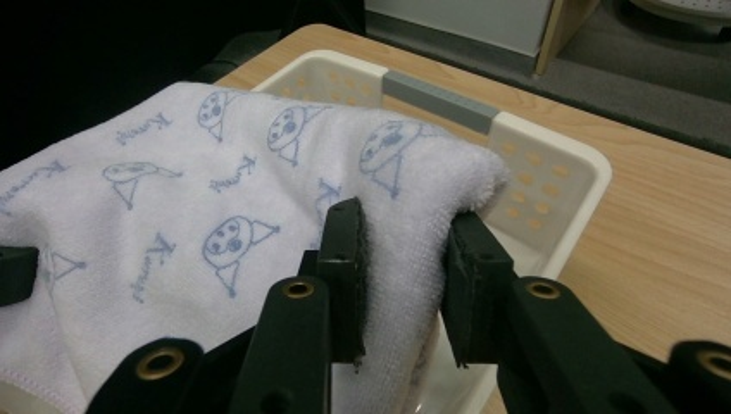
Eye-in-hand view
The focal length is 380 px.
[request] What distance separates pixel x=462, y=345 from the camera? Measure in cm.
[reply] About 7.9 centimetres.
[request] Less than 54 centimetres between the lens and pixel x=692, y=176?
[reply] Yes.
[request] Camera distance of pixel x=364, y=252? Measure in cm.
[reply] About 9.1 centimetres.
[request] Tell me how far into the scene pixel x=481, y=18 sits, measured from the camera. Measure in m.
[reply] About 1.248 metres.
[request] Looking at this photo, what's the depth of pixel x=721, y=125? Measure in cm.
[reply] About 104.0 centimetres.
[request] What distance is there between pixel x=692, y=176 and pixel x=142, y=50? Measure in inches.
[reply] About 49.9 inches.
